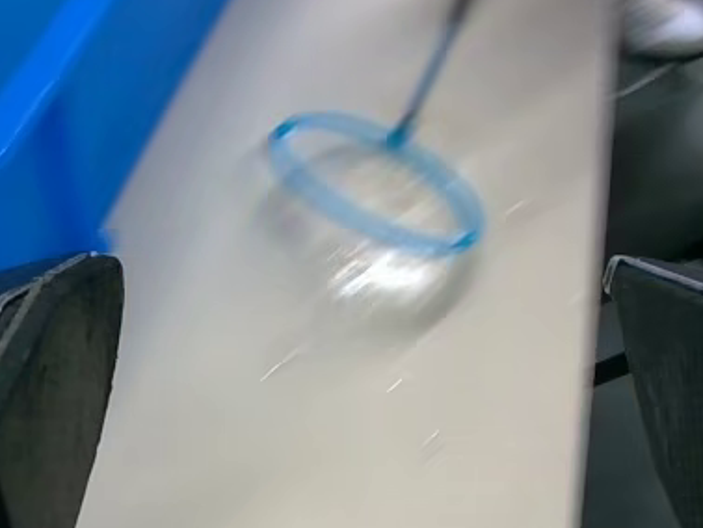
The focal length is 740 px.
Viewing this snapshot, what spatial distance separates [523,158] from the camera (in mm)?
269

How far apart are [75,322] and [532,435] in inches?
6.11

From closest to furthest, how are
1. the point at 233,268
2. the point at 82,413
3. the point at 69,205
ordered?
the point at 82,413, the point at 69,205, the point at 233,268

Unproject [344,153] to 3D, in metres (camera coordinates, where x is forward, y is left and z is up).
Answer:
(0.259, 0.002, 0.038)

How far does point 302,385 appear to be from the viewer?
0.668 ft

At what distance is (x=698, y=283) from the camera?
82 mm

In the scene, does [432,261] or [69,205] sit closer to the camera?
[69,205]

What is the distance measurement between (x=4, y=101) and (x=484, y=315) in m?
0.143

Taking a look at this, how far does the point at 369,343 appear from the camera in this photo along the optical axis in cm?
21.4

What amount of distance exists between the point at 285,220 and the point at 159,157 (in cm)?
4.9

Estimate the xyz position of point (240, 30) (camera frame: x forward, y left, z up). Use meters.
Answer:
(0.289, 0.043, 0.090)

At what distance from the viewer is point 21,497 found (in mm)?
61

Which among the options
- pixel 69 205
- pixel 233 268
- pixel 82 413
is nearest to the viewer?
pixel 82 413

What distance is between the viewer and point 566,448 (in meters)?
0.202

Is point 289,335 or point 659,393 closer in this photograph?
point 659,393

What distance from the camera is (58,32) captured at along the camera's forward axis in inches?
6.30

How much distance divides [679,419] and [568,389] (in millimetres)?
135

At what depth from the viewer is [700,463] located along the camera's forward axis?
7.8 cm

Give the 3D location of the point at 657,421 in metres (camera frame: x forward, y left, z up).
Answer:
(0.088, -0.037, -0.019)

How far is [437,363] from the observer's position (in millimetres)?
211

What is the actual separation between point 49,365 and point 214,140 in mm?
194
